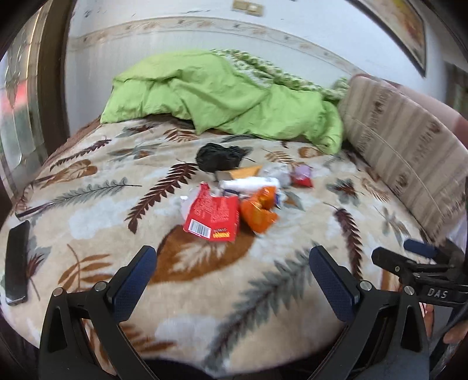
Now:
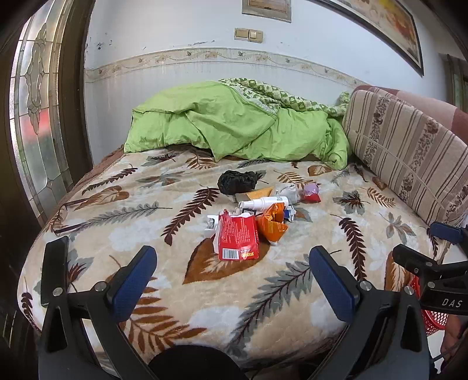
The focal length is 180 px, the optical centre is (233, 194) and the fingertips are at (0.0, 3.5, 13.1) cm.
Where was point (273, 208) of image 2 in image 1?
[263, 192]
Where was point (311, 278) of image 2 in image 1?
[303, 281]
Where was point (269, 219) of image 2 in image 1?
[256, 206]
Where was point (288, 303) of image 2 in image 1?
[275, 313]
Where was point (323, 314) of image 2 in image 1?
[315, 324]
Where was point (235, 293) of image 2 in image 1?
[211, 299]
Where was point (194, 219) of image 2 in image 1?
[165, 200]
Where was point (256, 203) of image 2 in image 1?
[240, 184]
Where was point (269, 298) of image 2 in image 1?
[253, 308]
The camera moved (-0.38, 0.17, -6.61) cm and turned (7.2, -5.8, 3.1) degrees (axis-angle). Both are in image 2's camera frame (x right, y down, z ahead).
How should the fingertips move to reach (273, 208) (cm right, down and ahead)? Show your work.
In image 1: (263, 192)
Lens distortion: too large to triangulate
Estimated depth ≈ 30.8 cm
Right of the camera ≈ 7.1 cm
Down from the camera ≈ 2.4 cm
Offset = (right, down, depth) - fingertips = (7.1, 2.4, 30.8) - (0.0, 3.5, 13.1) = (7.1, -1.1, 17.7) cm
If I closed now, would that point be between the fingertips? no
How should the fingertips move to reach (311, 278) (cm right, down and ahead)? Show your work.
In image 1: (303, 281)
Lens distortion: significant, but it mostly cancels in the depth
With the camera's turn undone = (303, 281) rotated by (-7.2, 5.8, -3.1) degrees = (337, 311)
Shift in y = 311 - 278 = 33 px
Pixels from centre = 311 - 194 = 117 px
Depth = (focal length · move down - pixels from centre · move ahead) / shift = (180 · 0.17 - 117 · (-6.61)) / 33 = (30.6 - (-773.37)) / 33 = 803.97 / 33 = 24.4 cm
Right of the camera ≈ 12.4 cm
Down from the camera ≈ 13.3 cm
Offset = (right, down, depth) - fingertips = (12.4, 13.3, 24.4) - (0.0, 3.5, 13.1) = (12.4, 9.8, 11.3) cm
If I closed now, would that point be between the fingertips? no
